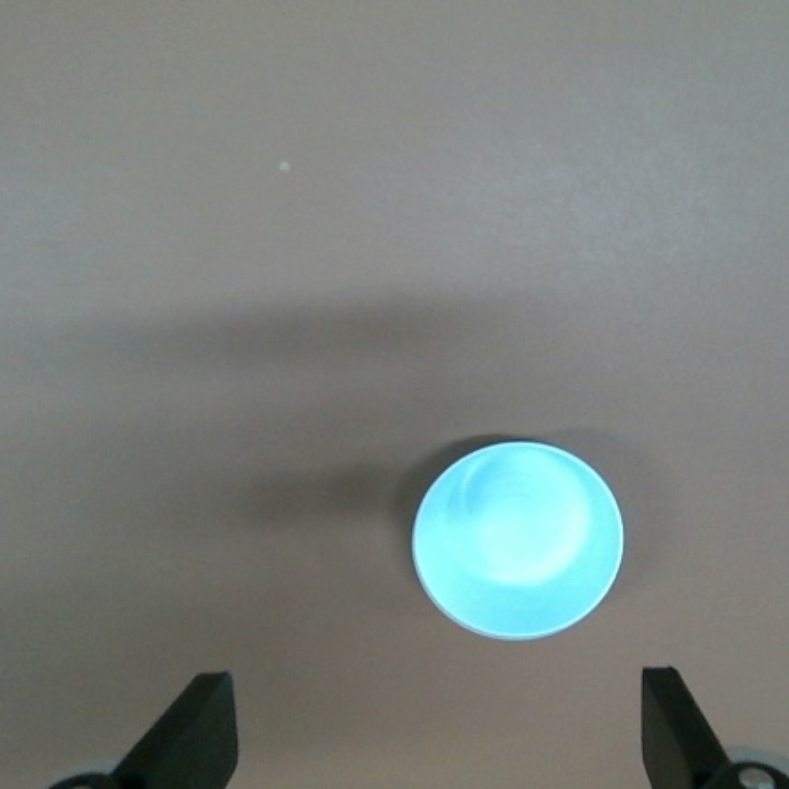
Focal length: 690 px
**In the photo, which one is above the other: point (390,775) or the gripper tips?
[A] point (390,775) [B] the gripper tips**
B

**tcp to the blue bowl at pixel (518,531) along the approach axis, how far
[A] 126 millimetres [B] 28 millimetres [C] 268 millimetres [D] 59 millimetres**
C

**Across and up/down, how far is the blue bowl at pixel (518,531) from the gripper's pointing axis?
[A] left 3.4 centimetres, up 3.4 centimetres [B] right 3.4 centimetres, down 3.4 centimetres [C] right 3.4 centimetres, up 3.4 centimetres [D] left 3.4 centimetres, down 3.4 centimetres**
B

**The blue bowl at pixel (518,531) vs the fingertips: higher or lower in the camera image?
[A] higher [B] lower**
A

